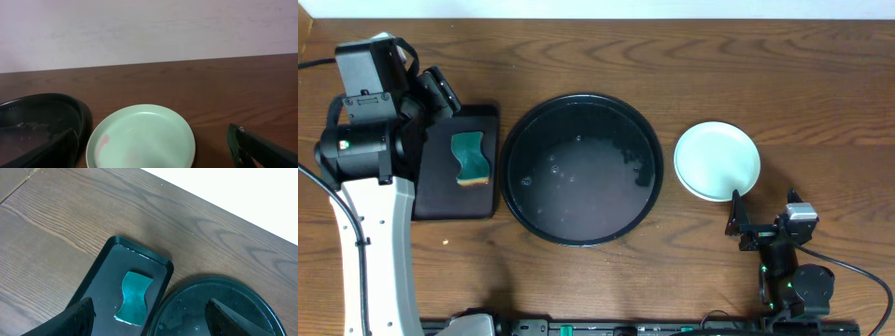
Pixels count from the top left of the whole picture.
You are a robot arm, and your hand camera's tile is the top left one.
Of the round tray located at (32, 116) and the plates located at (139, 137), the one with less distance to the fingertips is the plates.
